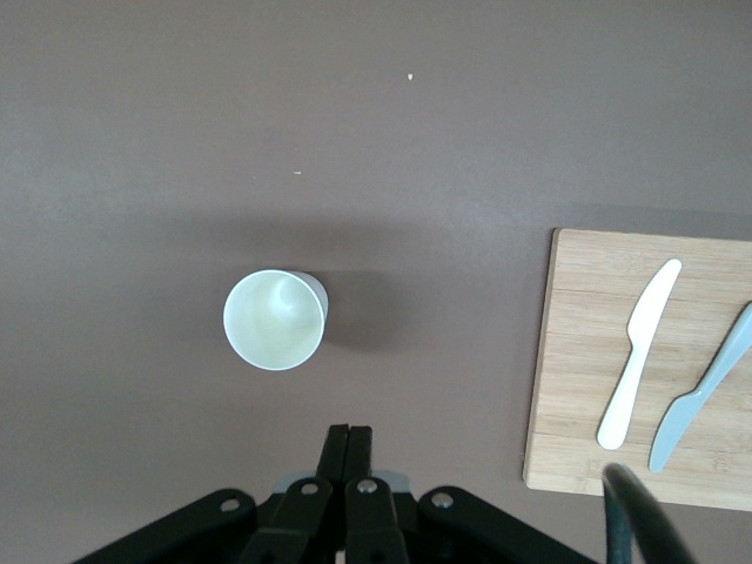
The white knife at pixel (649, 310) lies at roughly thirty-eight centimetres from the camera.
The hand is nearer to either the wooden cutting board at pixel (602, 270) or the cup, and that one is the cup.
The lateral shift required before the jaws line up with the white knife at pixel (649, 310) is twenty-four centimetres to the right.
